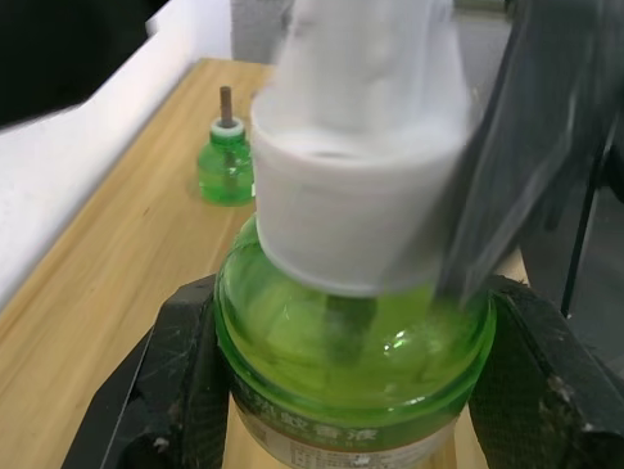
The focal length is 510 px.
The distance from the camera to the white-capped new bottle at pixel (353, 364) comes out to 6.4 cm.
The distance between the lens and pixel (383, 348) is 6.5 cm.
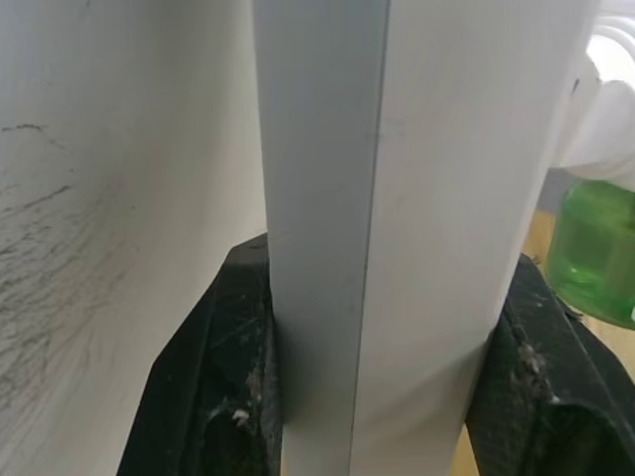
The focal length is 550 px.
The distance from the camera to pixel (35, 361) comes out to 8.0 cm.
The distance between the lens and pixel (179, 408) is 5.9 cm.
